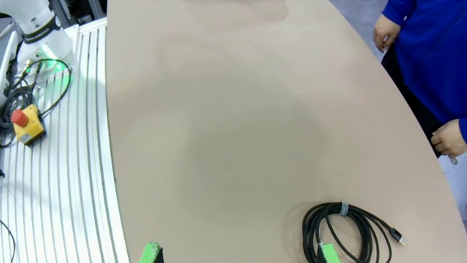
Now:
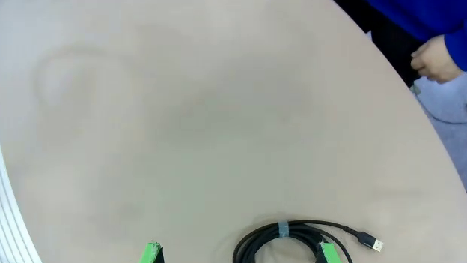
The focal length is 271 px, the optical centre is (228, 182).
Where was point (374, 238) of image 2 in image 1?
[400, 235]
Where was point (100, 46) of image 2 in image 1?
[226, 49]
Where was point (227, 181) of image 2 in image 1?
[308, 166]
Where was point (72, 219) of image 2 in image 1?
[168, 159]
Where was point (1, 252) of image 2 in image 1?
[36, 188]
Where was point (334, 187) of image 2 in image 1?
[377, 192]
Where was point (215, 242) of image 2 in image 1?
[291, 206]
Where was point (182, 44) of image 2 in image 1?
[289, 71]
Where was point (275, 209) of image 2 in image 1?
[337, 194]
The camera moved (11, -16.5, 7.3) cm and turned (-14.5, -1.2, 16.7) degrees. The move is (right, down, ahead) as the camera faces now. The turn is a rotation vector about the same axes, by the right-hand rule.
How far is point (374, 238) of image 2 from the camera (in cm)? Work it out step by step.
In image 1: (400, 235)
Lens distortion: too large to triangulate
Depth ≈ 29.7 cm
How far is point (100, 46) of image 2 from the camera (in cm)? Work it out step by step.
In image 1: (226, 49)
Lens distortion: too large to triangulate
Depth ≈ 35.8 cm
